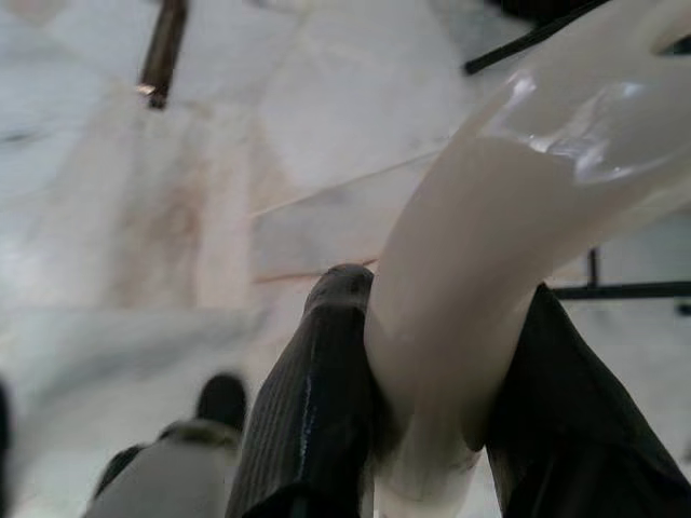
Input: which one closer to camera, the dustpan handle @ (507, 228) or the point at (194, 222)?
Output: The dustpan handle @ (507, 228)
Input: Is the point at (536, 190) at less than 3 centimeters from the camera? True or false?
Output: False
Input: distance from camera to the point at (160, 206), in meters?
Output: ~0.658 meters
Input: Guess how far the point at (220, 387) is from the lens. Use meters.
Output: ~0.602 meters
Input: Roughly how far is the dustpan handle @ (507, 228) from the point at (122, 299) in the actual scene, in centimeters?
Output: ~65.6 centimeters
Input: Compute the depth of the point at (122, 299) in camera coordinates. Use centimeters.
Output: ~62.5 centimeters
